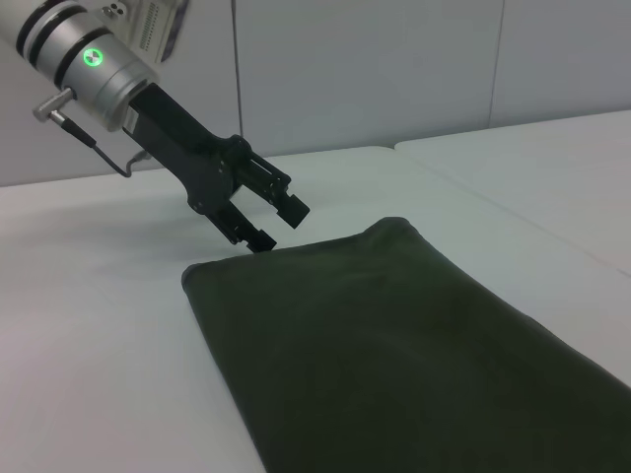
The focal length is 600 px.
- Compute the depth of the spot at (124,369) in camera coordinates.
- The camera is separated from the spot at (124,369) by 0.383 m.
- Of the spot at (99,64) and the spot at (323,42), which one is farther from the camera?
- Out of the spot at (323,42) and the spot at (99,64), the one further from the camera is the spot at (323,42).
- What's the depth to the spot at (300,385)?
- The distance from the camera to the spot at (300,385) is 0.366 m.
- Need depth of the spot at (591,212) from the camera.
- The image puts the spot at (591,212) at a depth of 0.612 m.
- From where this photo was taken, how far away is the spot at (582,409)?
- The depth of the spot at (582,409) is 0.346 m.
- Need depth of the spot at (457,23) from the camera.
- In camera coordinates, the spot at (457,23) has a depth of 0.833 m.
